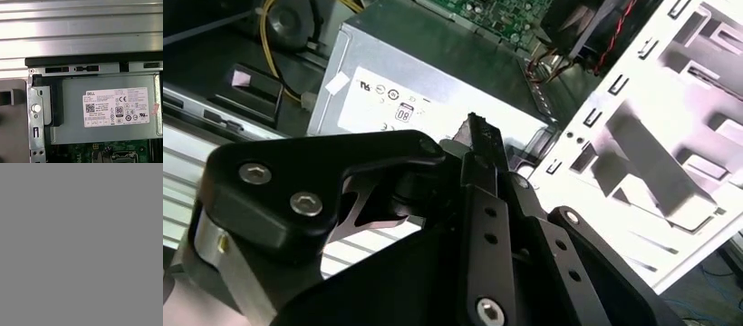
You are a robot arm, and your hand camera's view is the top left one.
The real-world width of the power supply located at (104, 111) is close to 8 cm.
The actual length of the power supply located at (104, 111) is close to 11 cm.
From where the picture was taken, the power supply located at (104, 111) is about 22 cm away.
